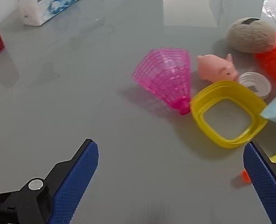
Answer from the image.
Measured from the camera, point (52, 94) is 0.267 m away.
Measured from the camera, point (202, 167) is 0.181 m away.
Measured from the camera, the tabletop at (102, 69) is 0.284 m away.
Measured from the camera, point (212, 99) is 0.219 m away.
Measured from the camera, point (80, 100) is 0.253 m away.
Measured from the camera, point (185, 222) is 0.154 m away.
